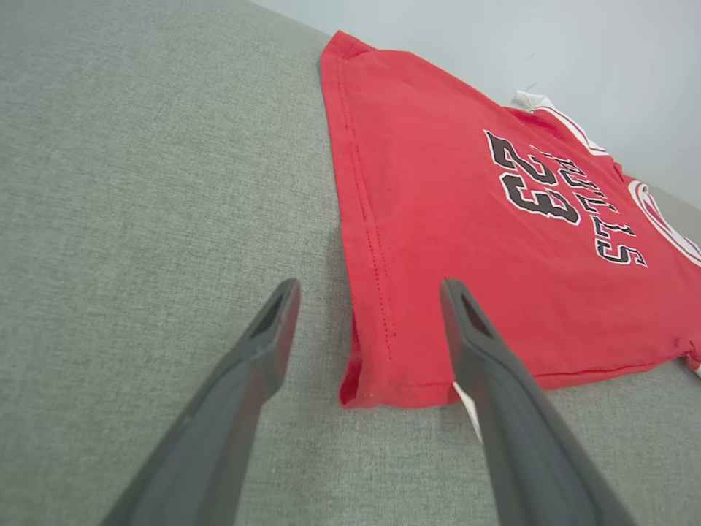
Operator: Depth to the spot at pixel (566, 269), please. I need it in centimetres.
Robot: 23.1 centimetres
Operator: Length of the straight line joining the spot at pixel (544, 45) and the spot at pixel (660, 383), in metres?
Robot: 0.488 metres
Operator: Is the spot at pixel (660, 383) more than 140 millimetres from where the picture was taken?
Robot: Yes
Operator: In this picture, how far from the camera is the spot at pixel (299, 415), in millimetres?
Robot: 139 millimetres
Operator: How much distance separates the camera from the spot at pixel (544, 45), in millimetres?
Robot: 494 millimetres
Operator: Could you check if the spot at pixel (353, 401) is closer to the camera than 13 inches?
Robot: Yes
